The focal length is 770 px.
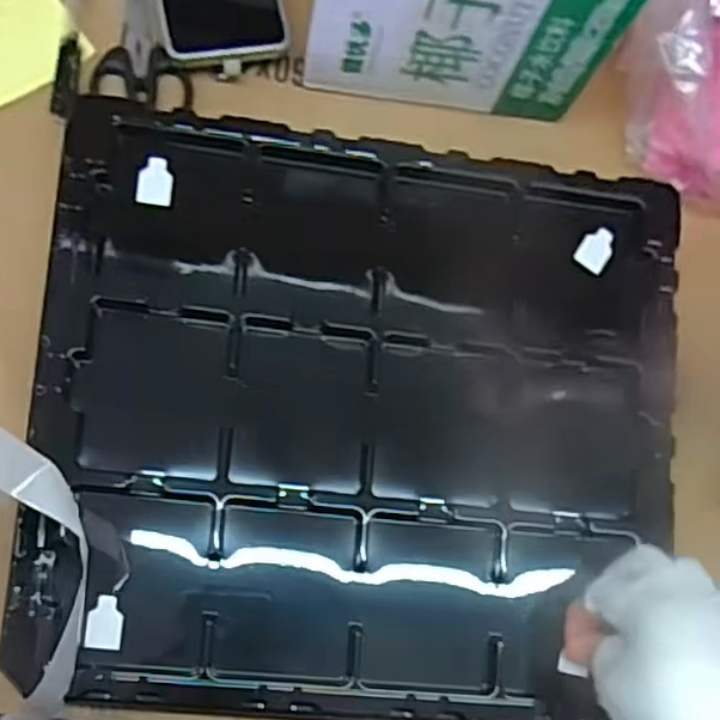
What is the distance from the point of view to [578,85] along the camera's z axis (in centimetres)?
54.5

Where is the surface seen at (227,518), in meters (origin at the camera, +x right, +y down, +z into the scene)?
(-0.074, 0.089, 0.416)

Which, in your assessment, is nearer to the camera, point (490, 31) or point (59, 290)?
point (59, 290)

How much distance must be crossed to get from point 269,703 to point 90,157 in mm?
323

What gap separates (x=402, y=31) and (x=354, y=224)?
119 millimetres

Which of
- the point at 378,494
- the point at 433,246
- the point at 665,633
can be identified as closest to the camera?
the point at 665,633

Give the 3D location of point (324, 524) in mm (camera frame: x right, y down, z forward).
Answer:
(-21, 95, 429)

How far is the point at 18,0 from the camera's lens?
1.743 feet

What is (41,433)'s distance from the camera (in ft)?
1.35

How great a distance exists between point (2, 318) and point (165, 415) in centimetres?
12.6

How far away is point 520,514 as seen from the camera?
0.45 metres

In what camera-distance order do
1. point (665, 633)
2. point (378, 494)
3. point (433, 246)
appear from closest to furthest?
point (665, 633), point (378, 494), point (433, 246)

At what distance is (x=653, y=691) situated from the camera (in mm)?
356

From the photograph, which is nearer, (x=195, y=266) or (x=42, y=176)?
(x=195, y=266)

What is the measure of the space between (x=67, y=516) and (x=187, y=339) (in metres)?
0.15

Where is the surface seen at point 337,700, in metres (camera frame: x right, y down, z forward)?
(-0.012, 0.185, 0.391)

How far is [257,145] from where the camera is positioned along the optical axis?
1.596ft

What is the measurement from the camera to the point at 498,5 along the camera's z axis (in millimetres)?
493

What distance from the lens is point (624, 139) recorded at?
0.59 m

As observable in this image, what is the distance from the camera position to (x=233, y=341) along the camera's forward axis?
1.472ft

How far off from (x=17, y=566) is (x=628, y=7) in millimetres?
453

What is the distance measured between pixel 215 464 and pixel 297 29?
0.29 metres
